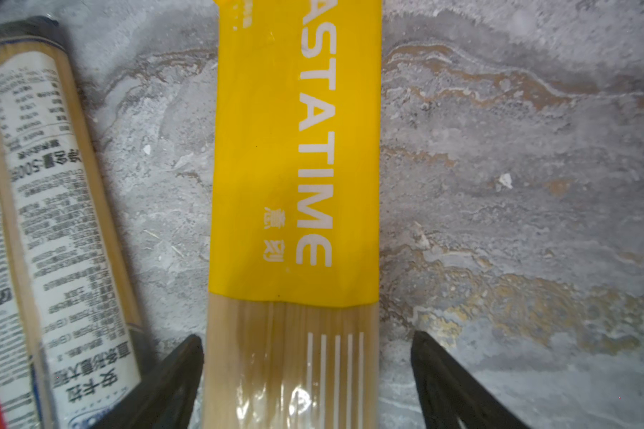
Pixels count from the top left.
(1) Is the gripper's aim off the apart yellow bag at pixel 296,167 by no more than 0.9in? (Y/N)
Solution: N
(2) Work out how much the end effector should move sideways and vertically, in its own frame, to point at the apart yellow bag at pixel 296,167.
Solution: 0.1in left and 2.2in up
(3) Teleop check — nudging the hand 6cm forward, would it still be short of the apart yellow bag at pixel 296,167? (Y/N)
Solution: N
